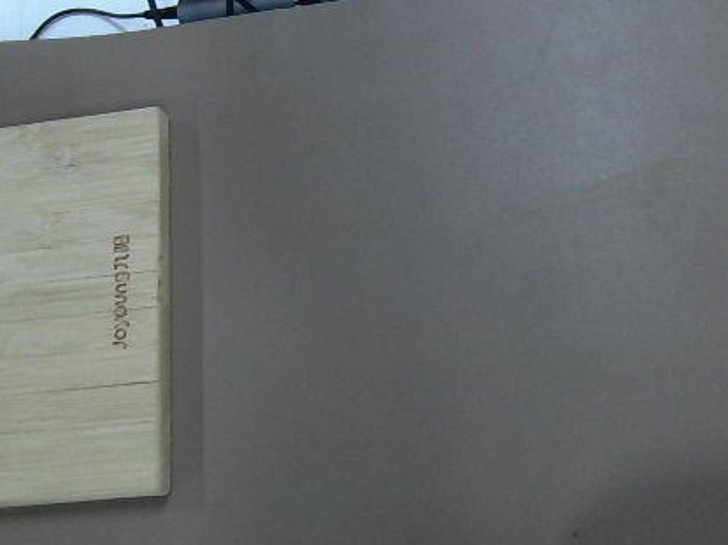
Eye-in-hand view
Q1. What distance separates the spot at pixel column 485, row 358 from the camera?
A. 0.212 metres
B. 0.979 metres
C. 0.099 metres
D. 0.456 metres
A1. D. 0.456 metres

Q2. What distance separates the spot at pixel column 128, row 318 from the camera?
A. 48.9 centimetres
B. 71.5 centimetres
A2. A. 48.9 centimetres

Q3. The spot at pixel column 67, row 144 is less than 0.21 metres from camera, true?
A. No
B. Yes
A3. A. No

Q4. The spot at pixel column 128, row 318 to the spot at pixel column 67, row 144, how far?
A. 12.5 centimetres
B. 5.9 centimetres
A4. A. 12.5 centimetres

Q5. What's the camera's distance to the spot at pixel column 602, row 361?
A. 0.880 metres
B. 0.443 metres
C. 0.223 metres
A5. B. 0.443 metres

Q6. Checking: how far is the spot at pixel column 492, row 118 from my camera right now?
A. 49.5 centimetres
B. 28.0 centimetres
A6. A. 49.5 centimetres

